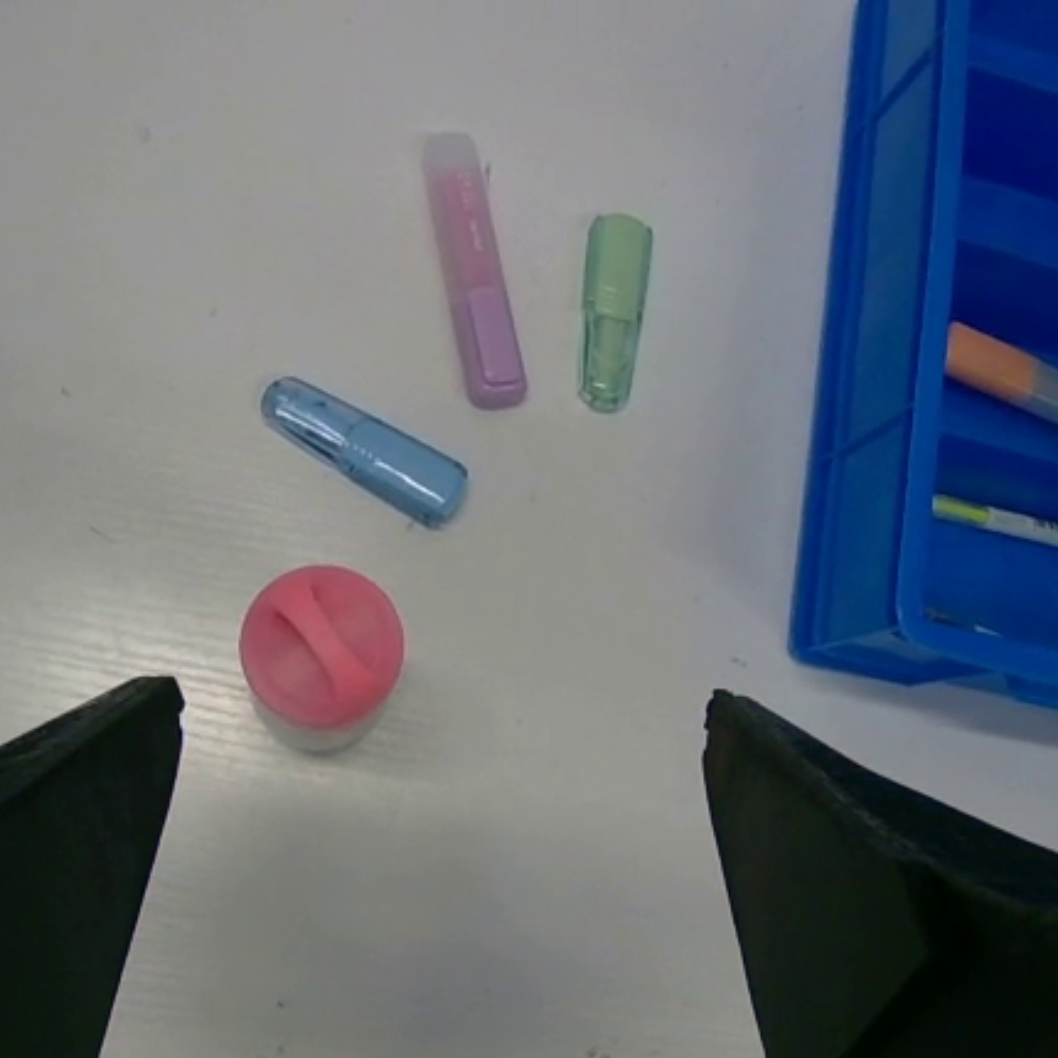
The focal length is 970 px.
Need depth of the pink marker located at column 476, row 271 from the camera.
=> 390 mm
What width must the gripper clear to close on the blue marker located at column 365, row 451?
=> 24 mm
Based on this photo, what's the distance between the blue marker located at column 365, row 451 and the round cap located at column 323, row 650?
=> 149 mm
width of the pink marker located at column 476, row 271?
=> 24 mm
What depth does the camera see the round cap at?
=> 235 mm
